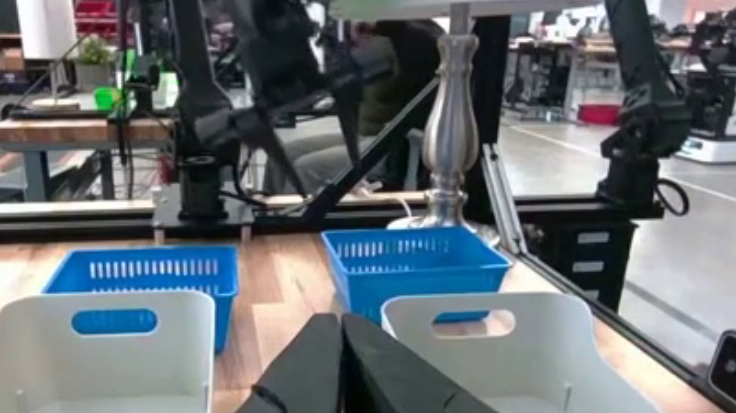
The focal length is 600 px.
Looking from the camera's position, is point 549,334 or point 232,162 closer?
point 549,334

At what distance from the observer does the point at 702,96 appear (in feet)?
16.956

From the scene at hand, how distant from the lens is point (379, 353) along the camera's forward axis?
8.6 centimetres

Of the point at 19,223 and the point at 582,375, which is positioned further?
the point at 19,223

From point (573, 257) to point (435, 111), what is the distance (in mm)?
348

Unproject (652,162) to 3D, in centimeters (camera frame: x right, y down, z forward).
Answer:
(38.7, -5.9, 87.5)

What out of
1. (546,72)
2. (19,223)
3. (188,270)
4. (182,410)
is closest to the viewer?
(182,410)

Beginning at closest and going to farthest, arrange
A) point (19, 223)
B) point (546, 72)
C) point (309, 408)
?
point (309, 408) → point (19, 223) → point (546, 72)

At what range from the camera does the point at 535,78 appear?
16.868 ft

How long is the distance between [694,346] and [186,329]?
2.412m

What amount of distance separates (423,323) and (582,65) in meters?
5.060

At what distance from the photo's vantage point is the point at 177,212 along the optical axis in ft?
2.422

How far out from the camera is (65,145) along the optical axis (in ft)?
5.297

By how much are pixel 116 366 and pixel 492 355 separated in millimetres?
265

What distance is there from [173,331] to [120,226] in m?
0.364

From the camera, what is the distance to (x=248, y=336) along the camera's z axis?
0.503 m

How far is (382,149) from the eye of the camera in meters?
0.773

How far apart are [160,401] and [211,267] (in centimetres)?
15.7

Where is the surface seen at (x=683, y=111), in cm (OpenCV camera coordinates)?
(42.0, -12.7, 86.4)

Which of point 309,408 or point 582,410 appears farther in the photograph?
point 582,410

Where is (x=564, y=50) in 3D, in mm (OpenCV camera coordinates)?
(1542, -1237, 5043)

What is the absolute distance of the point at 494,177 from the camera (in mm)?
768

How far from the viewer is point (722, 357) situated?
1.491 feet
